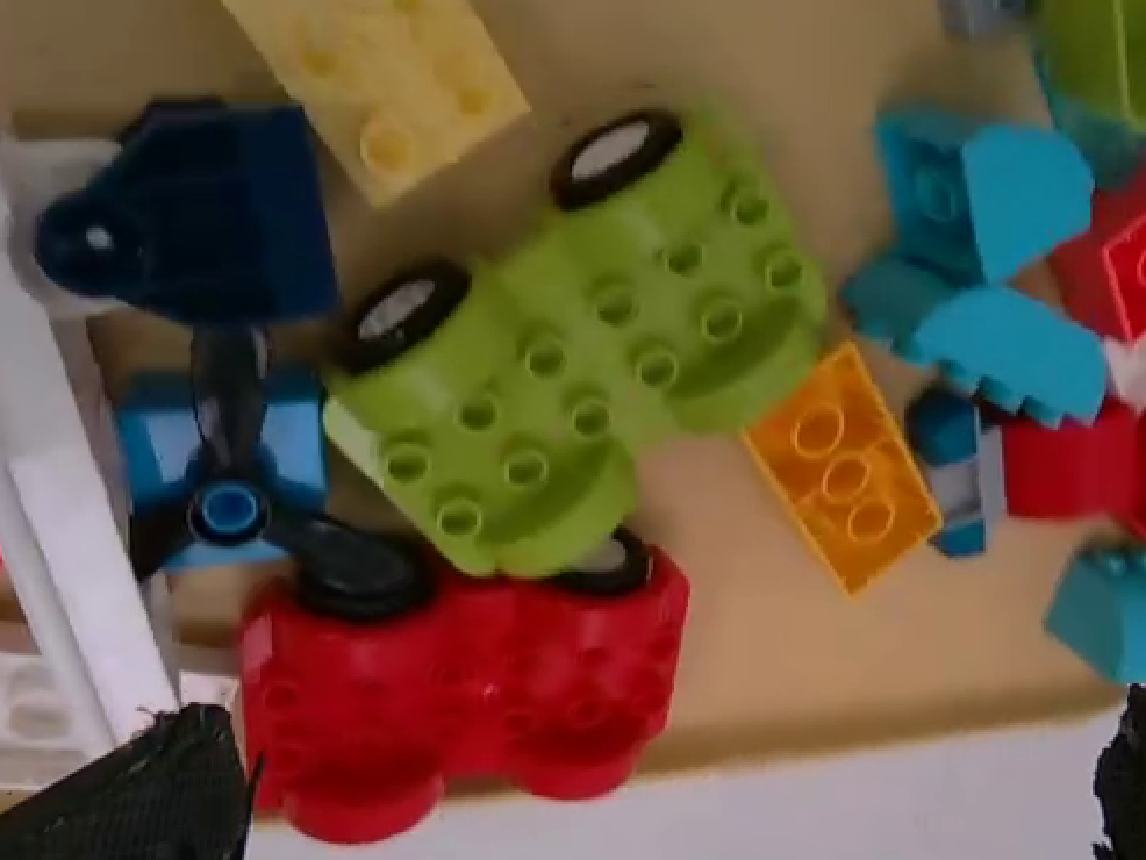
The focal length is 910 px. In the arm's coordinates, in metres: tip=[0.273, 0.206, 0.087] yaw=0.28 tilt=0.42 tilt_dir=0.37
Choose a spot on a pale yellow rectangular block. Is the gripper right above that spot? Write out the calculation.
Pale yellow rectangular block: at (354, 26)
Spot straight below the gripper: (471, 438)
Offset right in the picture: about -0.011 m
Offset up in the picture: about 0.071 m
Picture right, in the arm's axes = (cos(yaw), sin(yaw)) = (cos(0.28), sin(0.28)) = (0.961, 0.276)
Picture up, in the arm's axes = (-sin(yaw), cos(yaw)) = (-0.276, 0.961)
Move = offset right * picture right + offset up * picture up = -0.011 * (0.961, 0.276) + 0.071 * (-0.276, 0.961) = (-0.030, 0.065) m
Goal = tip + move = (0.273, 0.206) + (-0.030, 0.065) = (0.243, 0.271) m
Length of the move = sqrt((-0.030)^2 + 0.065^2) = 0.072 m
Lined up (within 0.02 m)? 0.072 >= 0.02, so no
